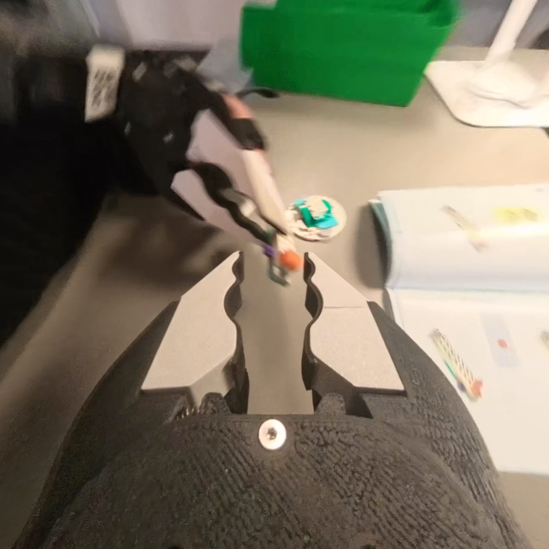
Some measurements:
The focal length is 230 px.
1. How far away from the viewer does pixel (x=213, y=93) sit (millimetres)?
It's roughly 147 millimetres from the lens.
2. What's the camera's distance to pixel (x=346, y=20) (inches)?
It's about 11.8 inches away.
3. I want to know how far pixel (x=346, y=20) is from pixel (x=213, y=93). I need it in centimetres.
That's roughly 29.7 centimetres.
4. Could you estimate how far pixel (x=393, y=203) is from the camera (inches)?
That's 9.1 inches.
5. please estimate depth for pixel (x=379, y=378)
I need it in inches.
Around 2.6 inches.
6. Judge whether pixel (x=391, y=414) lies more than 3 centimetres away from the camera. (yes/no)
Yes
